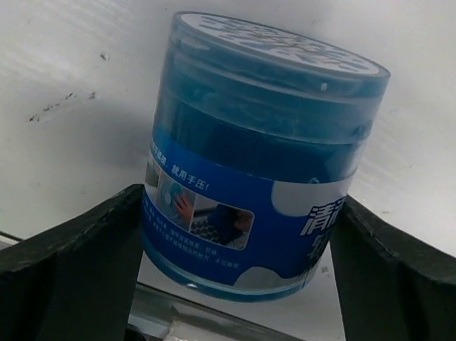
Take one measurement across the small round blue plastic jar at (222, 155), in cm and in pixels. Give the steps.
Physical size ≈ 6.0 cm
Opposite edges: (153, 136), (347, 191)
Size in pixels = √((347 − 153)² + (191 − 136)²) = 202 px
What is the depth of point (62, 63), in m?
0.140
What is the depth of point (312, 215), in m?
0.113
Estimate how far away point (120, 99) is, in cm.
14.8
